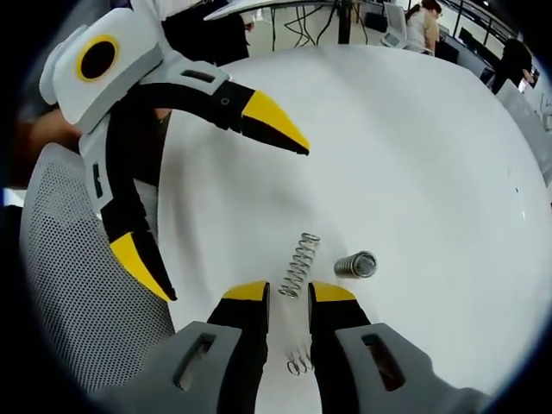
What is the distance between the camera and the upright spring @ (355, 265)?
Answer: About 8.4 cm from the camera.
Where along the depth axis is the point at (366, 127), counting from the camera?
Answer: Looks like 18.5 cm.
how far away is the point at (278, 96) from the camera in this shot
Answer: About 22.3 cm.
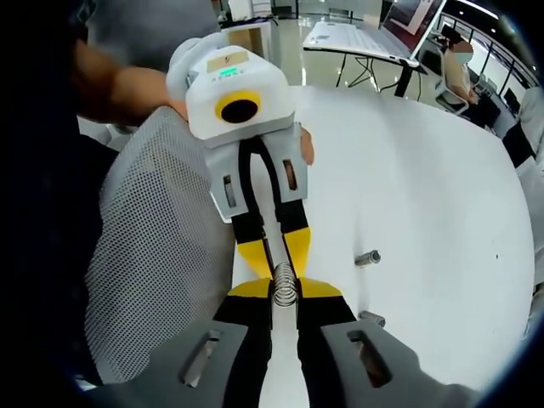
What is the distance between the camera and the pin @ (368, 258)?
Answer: About 17.8 cm from the camera.
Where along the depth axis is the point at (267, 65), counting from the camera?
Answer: Looks like 7.6 cm.
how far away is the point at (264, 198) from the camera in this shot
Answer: About 27.5 cm.
